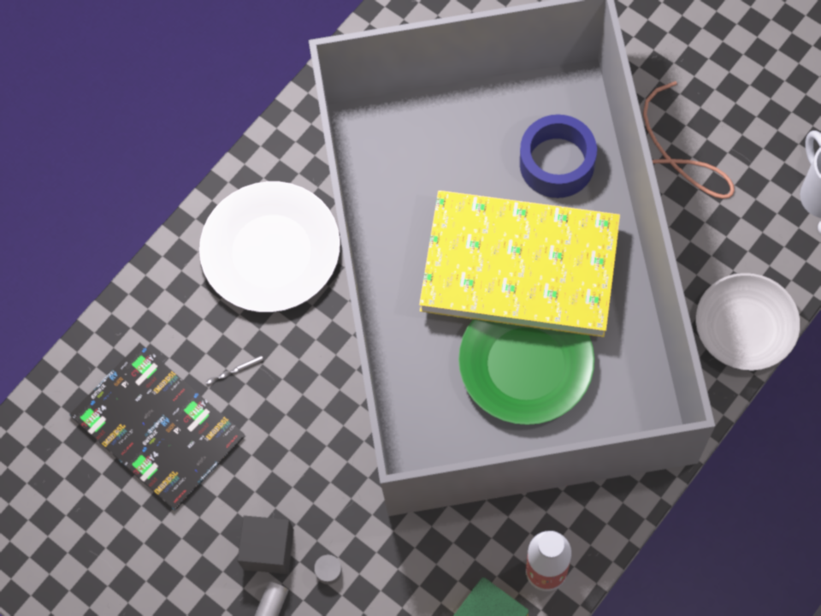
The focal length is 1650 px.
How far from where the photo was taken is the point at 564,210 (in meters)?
2.178

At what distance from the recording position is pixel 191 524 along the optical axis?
2.100 m

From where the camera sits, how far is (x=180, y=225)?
7.367ft

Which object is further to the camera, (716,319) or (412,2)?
(412,2)

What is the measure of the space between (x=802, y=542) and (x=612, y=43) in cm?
122.4

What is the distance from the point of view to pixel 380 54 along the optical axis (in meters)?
2.191

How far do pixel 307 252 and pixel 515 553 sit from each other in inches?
19.39

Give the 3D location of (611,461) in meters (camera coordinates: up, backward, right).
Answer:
(-0.188, -2.017, 0.246)

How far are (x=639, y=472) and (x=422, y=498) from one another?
284mm

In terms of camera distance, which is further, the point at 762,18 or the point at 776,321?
the point at 762,18

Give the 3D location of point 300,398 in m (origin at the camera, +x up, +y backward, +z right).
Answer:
(-0.118, -2.152, -0.144)

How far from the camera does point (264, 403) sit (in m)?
2.152

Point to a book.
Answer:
(520,263)

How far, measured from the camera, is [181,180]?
10.826 ft

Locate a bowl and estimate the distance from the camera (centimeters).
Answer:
(747, 321), 215.9 centimeters

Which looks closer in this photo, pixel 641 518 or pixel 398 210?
pixel 641 518

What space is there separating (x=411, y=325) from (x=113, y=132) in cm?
136.8

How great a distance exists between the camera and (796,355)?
10.228 feet

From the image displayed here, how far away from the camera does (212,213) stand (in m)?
2.223
